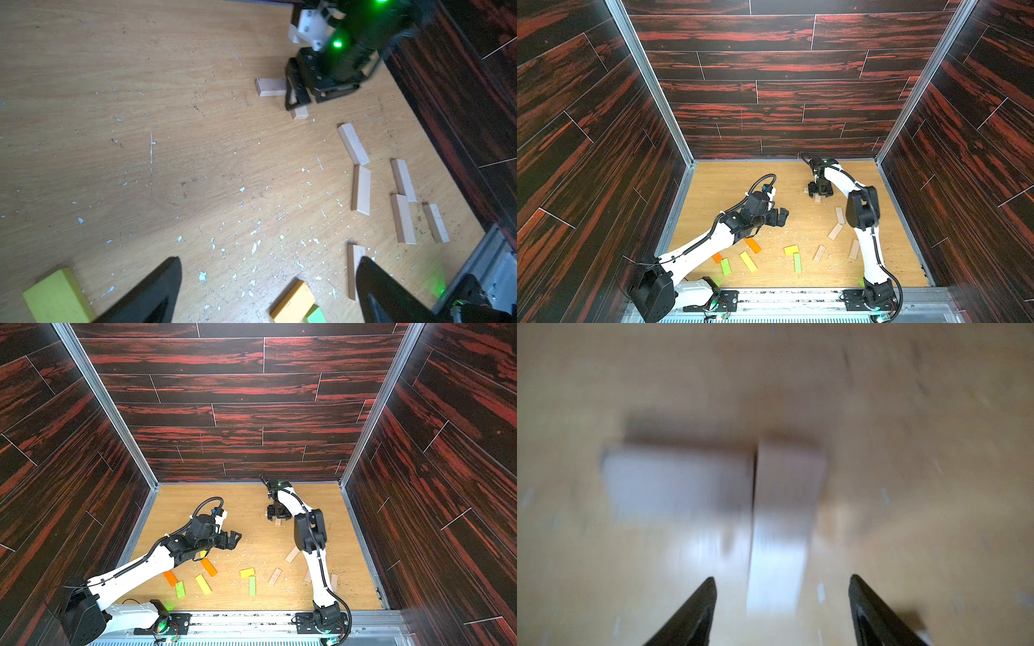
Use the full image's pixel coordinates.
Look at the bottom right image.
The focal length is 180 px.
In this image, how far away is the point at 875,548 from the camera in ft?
0.370

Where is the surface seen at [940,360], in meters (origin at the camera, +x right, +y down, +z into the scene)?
(0.071, -0.050, 0.079)

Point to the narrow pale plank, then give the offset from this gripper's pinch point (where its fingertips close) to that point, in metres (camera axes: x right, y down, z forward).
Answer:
(782,519), offset (0.002, -0.034, -0.008)

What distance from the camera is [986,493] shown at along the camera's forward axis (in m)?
0.105

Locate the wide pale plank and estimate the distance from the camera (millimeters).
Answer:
(679, 482), 76 millimeters

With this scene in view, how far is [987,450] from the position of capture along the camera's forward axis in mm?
96

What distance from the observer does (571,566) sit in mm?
101

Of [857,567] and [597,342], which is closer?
[597,342]

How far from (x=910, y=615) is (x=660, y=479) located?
7.46 inches

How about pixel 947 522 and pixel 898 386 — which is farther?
pixel 947 522

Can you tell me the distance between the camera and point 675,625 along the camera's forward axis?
0.212ft

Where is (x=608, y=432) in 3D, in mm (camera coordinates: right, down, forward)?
(-75, -21, 79)

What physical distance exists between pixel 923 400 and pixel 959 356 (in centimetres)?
2.1

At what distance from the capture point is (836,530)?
105 millimetres

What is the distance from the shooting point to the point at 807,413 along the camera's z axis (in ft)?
0.268

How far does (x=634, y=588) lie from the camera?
110mm

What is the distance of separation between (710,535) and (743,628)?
7.6 cm

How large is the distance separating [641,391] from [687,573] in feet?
0.305
